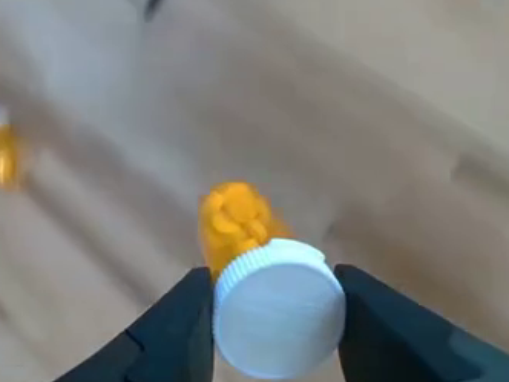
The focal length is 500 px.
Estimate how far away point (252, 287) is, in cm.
9.2
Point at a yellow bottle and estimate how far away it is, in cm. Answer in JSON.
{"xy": [2, 146], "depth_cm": 45.4}
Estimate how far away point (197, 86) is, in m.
0.415
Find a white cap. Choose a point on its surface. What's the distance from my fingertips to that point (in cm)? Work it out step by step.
Where the fingertips would meet: pixel (279, 286), depth ≈ 10.9 cm
White cap: pixel (278, 318), depth ≈ 9.3 cm
Ahead = object depth − fingertip depth = 9.3 − 10.9 = -1.6 cm
Right of the fingertips ≈ -0.2 cm
Down from the fingertips ≈ 0.3 cm
Straight-line distance = √(ahead² + right² + down²) = √((-1.6)² + (-0.2)² + 0.3²) = 1.6 cm
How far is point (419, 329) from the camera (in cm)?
7.4
